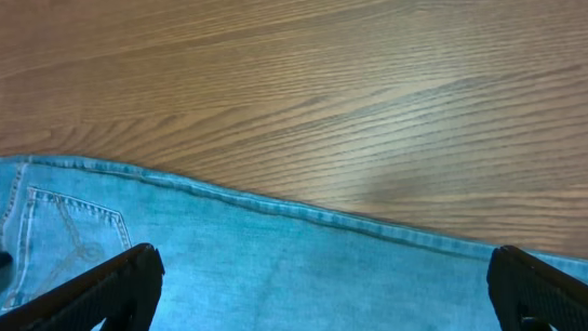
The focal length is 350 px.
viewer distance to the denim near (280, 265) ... 385 mm
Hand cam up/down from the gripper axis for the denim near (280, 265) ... down
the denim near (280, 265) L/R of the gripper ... left
